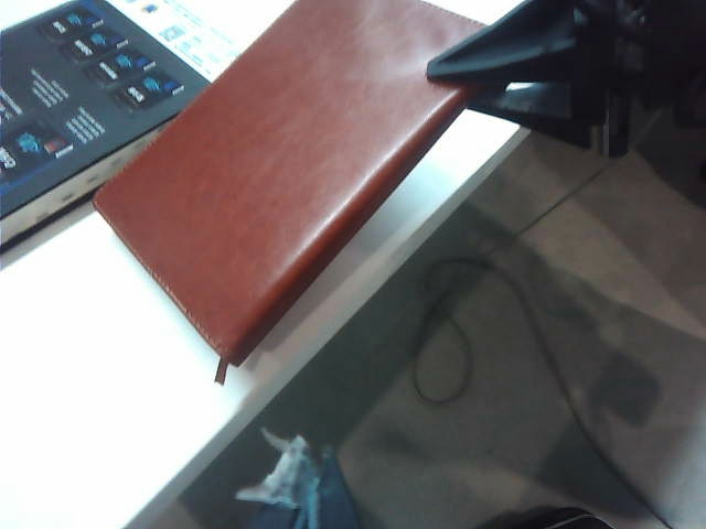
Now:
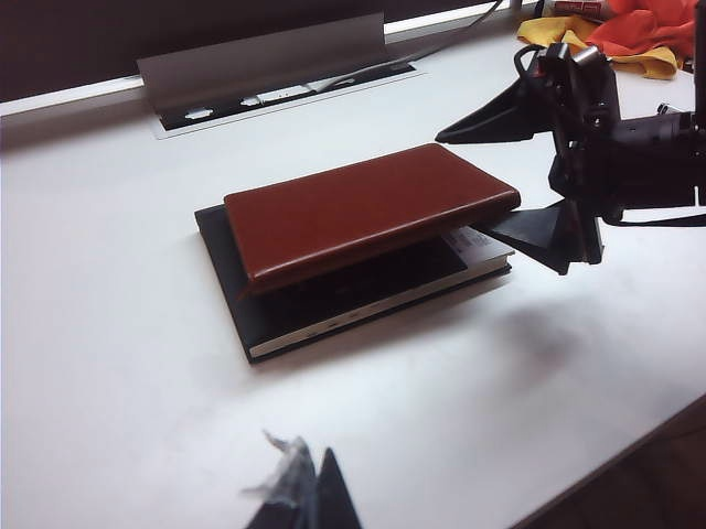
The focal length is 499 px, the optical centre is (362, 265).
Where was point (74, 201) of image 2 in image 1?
out of view
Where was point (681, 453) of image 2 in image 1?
[529, 245]
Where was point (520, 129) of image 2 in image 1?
moved
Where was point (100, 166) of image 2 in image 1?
out of view
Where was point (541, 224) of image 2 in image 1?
moved
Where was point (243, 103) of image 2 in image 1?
out of view
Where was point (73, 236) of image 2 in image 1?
out of view
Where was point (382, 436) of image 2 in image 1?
[148, 303]
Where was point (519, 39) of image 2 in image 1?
out of view
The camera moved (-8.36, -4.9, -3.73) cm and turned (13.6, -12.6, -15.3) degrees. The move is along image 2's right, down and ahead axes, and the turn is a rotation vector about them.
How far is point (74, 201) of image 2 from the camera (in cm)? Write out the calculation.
Same point in image 1: out of view, so can't triangulate
Depth by eye: about 52.3 cm
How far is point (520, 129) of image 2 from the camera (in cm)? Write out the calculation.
Same point in image 1: it moved, so can't triangulate
Depth by eye: about 32.7 cm
